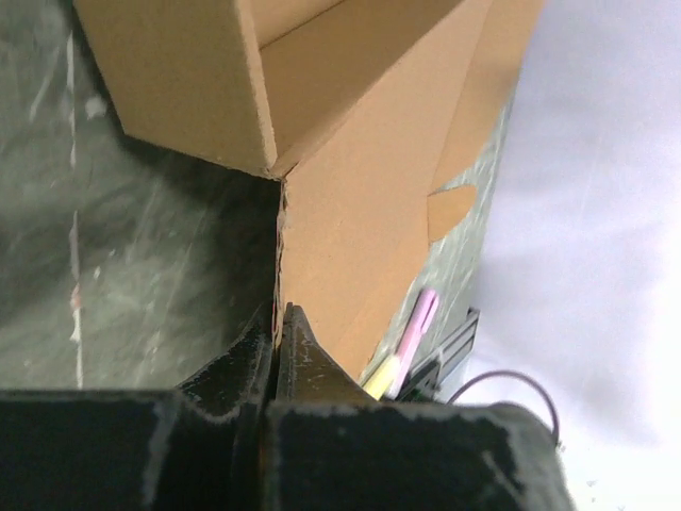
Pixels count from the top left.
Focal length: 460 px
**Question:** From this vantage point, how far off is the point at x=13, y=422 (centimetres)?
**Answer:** 3.1 cm.

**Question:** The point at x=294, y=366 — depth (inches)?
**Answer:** 3.6 in.

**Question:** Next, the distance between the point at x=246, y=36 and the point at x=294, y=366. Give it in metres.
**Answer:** 0.072 m.

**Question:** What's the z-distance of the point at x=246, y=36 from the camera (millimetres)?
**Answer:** 99 mm.

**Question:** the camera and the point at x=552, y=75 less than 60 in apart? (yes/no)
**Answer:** Yes.

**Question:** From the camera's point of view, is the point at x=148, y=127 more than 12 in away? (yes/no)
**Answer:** No.

